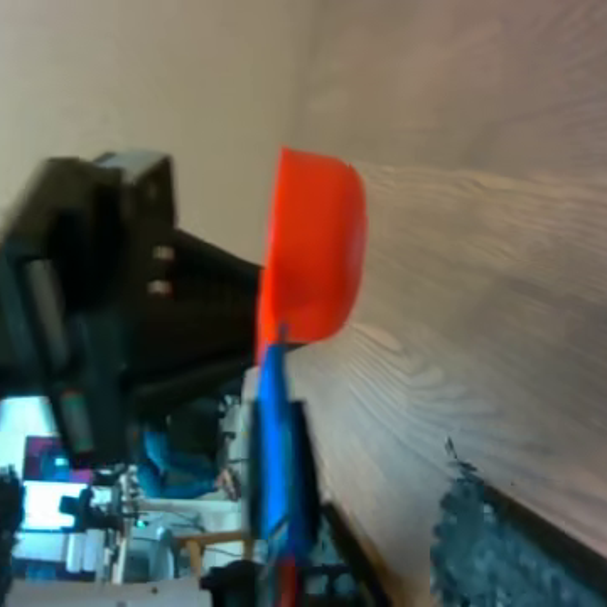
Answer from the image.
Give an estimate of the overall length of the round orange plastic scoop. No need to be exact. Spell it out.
Five centimetres.
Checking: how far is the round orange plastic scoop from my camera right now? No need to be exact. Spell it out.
Fifteen centimetres.
